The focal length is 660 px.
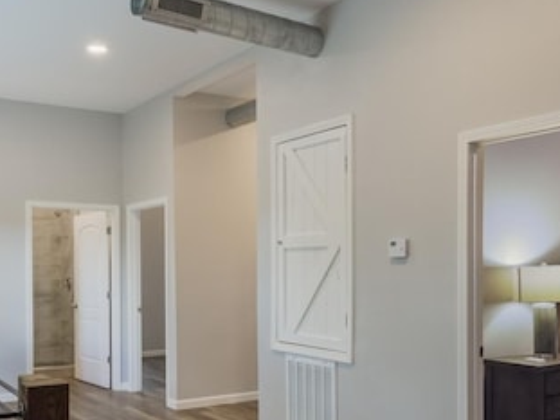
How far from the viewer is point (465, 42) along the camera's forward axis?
3601 millimetres

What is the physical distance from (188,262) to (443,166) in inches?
129

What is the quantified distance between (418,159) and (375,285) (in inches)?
31.3

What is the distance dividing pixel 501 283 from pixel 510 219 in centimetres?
54

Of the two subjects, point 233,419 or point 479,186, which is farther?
point 233,419

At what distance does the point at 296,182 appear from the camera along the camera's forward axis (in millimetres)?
4722

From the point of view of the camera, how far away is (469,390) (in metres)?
3.43

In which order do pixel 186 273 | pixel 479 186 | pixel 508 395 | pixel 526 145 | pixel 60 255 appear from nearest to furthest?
pixel 479 186 < pixel 508 395 < pixel 526 145 < pixel 186 273 < pixel 60 255

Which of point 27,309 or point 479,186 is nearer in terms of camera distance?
point 479,186

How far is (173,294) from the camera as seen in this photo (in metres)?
6.22

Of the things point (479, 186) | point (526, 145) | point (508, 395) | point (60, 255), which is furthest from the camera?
point (60, 255)

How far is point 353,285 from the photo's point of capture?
4.15m

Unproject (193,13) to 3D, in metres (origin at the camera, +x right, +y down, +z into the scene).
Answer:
(-0.50, -1.10, 3.84)

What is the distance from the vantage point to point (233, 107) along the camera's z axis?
6.75 m

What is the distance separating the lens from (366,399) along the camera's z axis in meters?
4.03

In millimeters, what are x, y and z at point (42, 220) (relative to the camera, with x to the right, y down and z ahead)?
(-3363, 161, 9144)

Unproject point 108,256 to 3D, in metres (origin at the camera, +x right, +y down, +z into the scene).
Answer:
(-1.90, 0.53, 7.19)

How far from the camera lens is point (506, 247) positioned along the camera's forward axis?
16.8 feet

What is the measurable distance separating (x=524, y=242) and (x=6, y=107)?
508 cm

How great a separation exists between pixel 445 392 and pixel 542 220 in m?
2.38

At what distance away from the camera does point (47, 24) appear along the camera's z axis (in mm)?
4663

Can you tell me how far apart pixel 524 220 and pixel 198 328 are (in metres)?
3.08

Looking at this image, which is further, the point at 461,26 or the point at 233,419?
the point at 233,419
